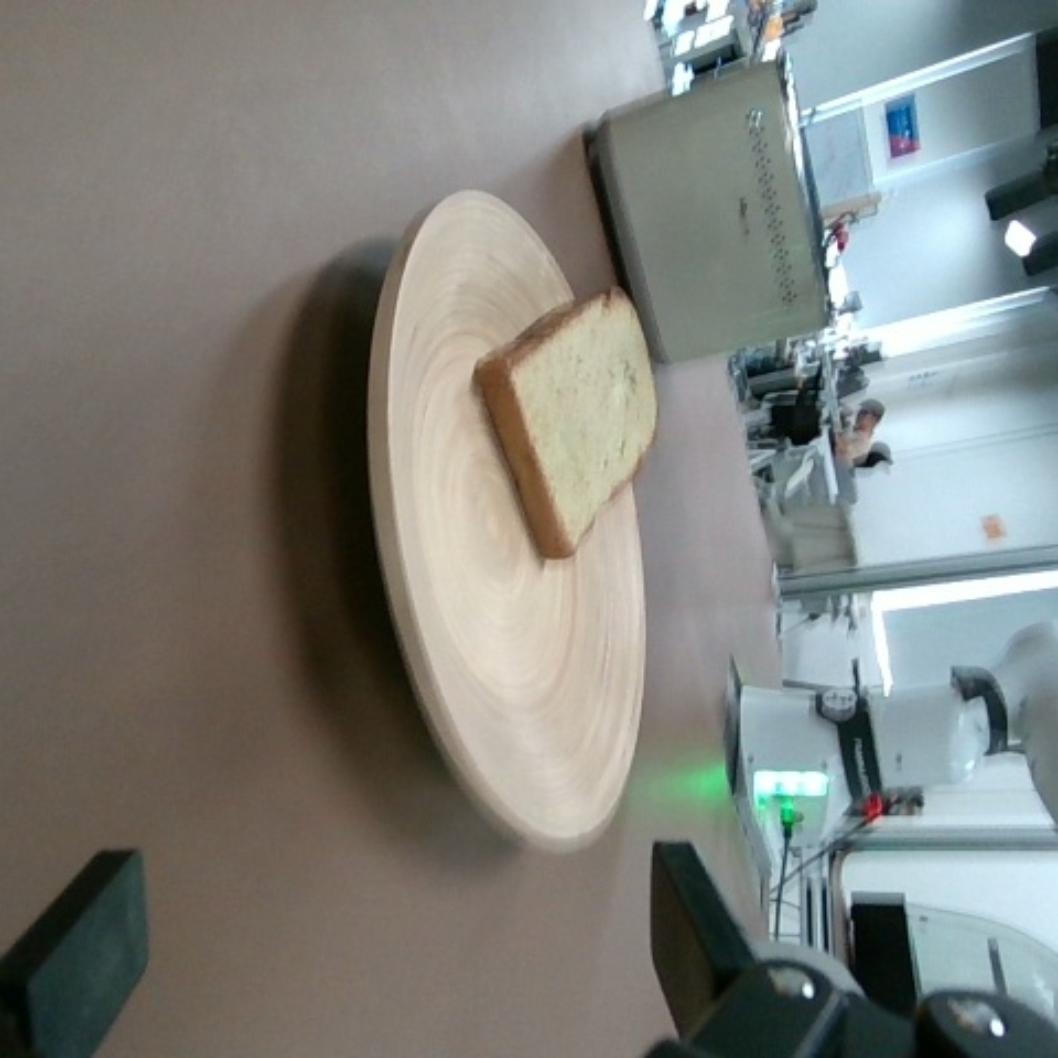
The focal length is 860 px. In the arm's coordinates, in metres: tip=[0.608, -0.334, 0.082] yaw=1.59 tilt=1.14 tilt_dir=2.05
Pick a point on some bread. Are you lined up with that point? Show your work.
Bread: pixel (569, 386)
Where the gripper would land, going straight down: (79, 860)
Gap right in the image ≈ 0.253 m
Gap up in the image ≈ 0.236 m
Image right, in the arm's axes = (cos(yaw), sin(yaw)) = (cos(1.59), sin(1.59)) = (-0.019, 1.000)
Image up, in the arm's axes = (-sin(yaw), cos(yaw)) = (-1.000, -0.019)
Move = gap right × image right + gap up × image up = 0.253 × (-0.019, 1.000) + 0.236 × (-1.000, -0.019) = (-0.241, 0.249) m
Goal = tip + move = (0.608, -0.334) + (-0.241, 0.249) = (0.367, -0.085) m
Distance to move = √((-0.241)² + 0.249²) = 0.347 m
Lined up (within 0.02 m)? 0.347 ≥ 0.02, so no
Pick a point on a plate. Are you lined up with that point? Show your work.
Plate: pixel (521, 644)
Where the gripper would land, going straight down: (79, 860)
Gap right in the image ≈ 0.235 m
Gap up in the image ≈ 0.092 m
Image right, in the arm's axes = (cos(yaw), sin(yaw)) = (cos(1.59), sin(1.59)) = (-0.019, 1.000)
Image up, in the arm's axes = (-sin(yaw), cos(yaw)) = (-1.000, -0.019)
Move = gap right × image right + gap up × image up = 0.235 × (-0.019, 1.000) + 0.092 × (-1.000, -0.019) = (-0.096, 0.233) m
Goal = tip + move = (0.608, -0.334) + (-0.096, 0.233) = (0.512, -0.101) m
Distance to move = √((-0.096)² + 0.233²) = 0.252 m
Lined up (within 0.02 m)? 0.252 ≥ 0.02, so no
